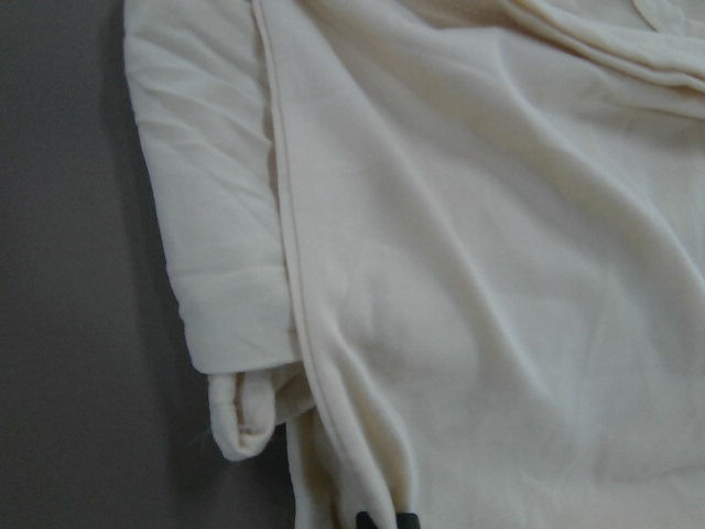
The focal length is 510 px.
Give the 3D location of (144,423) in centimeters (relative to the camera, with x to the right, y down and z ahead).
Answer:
(-6.3, 4.7, 15.5)

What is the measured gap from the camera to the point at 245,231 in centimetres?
14.6

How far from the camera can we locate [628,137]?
208 mm

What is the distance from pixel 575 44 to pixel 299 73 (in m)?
0.111

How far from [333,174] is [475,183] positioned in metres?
0.056

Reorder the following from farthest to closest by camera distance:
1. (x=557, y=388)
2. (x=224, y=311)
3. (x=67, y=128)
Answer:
(x=557, y=388) → (x=67, y=128) → (x=224, y=311)

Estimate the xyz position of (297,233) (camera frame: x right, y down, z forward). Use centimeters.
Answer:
(-1.6, -1.0, 15.3)

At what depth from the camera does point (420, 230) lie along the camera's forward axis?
17.2cm

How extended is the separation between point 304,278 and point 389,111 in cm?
7.1

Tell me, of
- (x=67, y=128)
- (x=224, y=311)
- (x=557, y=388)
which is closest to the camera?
(x=224, y=311)

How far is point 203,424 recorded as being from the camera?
0.159m

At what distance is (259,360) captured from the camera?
0.141 metres

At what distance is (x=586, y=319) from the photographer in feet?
0.632

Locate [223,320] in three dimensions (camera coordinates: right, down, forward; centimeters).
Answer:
(-3.6, 1.4, 14.1)

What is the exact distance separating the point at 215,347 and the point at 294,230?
41 mm

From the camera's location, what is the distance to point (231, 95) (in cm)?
15.8

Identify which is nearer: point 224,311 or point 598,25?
point 224,311

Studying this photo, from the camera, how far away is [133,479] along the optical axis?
15.3cm

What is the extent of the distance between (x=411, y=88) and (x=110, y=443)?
5.98 inches

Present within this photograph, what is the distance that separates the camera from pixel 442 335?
0.167 m

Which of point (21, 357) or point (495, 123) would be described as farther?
point (495, 123)

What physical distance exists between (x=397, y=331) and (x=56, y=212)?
0.112m

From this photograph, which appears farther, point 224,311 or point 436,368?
point 436,368
